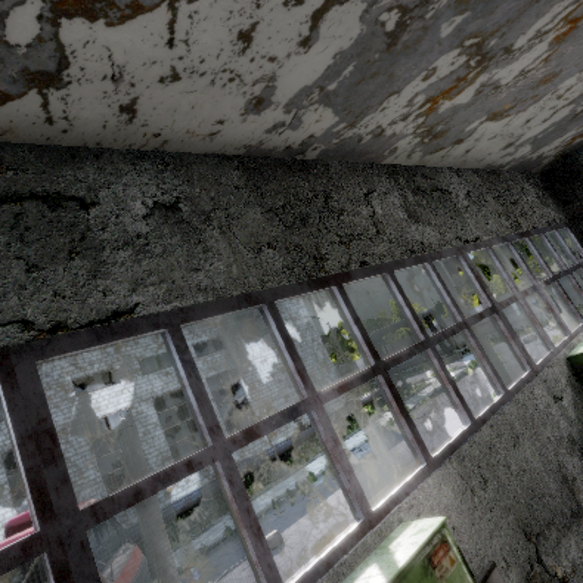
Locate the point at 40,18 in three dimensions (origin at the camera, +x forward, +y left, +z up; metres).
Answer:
(2.86, 1.69, 1.84)

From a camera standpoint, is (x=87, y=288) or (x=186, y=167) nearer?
(x=87, y=288)

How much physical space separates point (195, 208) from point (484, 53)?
4501mm

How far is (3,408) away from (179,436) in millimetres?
42056

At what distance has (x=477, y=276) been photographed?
359 inches

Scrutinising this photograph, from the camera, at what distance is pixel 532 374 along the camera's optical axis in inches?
341

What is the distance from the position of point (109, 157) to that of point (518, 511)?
6.36m

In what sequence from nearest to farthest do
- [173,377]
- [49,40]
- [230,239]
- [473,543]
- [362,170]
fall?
[49,40] → [230,239] → [473,543] → [362,170] → [173,377]

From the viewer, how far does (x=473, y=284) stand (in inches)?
356

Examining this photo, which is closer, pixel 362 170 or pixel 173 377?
pixel 362 170

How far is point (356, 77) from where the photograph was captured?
18.0 feet

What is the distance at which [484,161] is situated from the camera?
1179 cm

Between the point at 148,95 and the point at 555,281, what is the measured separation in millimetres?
10911

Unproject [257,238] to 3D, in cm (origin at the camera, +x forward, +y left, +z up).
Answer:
(541, 42, 63)

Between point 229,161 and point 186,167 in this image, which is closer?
point 186,167

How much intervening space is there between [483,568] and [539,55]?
6.89 metres

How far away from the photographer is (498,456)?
6.68m

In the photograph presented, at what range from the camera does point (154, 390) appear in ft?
97.2

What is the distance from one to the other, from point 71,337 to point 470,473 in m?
4.92

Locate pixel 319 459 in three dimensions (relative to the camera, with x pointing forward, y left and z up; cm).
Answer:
(2694, -130, -908)

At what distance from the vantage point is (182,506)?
23.2 meters

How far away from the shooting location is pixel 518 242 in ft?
157

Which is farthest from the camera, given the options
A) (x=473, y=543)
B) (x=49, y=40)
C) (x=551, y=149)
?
(x=551, y=149)
